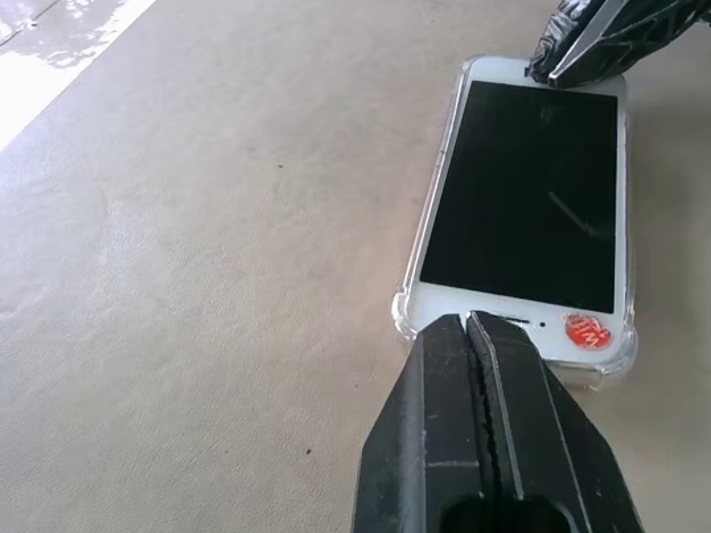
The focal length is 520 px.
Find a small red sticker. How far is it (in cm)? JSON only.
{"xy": [584, 331], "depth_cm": 13.5}
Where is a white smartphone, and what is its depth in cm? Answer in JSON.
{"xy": [520, 242], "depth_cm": 15.1}
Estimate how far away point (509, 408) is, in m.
0.064
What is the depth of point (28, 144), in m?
0.194
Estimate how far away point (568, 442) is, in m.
0.062
